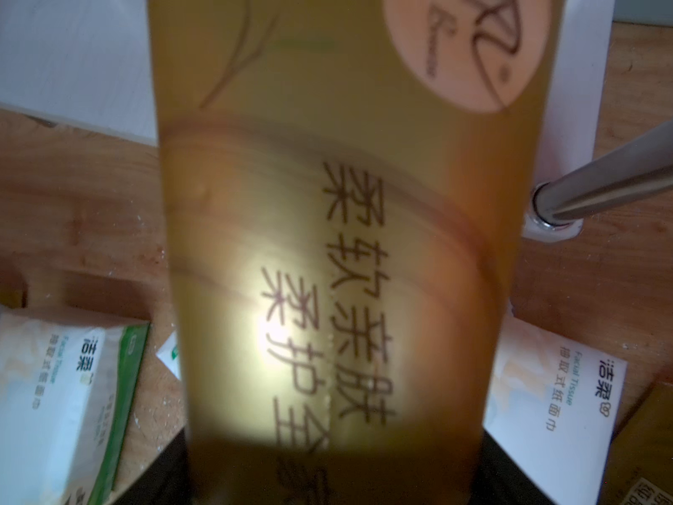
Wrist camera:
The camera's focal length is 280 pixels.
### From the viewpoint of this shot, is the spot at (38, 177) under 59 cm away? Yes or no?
Yes.

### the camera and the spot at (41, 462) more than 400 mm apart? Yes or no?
No.

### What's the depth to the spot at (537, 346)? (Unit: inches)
6.9 in.

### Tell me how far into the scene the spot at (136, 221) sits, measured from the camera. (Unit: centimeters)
27.8 cm.

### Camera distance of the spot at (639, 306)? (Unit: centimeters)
22.4 cm.

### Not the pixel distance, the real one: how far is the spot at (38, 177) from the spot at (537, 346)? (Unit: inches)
18.5 in.

